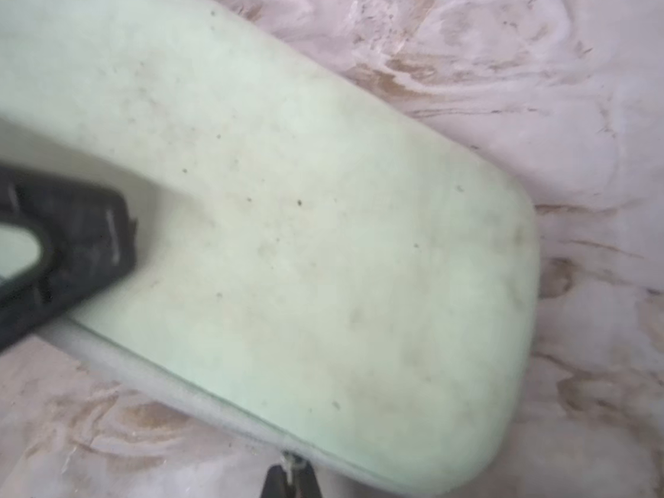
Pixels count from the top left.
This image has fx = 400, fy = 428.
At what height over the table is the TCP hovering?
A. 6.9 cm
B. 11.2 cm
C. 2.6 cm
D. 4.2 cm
C
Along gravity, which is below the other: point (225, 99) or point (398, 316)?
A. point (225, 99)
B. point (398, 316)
B
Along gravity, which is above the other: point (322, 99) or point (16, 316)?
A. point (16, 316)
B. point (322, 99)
A
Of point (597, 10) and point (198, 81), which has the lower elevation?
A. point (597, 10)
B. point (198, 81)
A
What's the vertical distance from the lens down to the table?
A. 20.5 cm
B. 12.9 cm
B
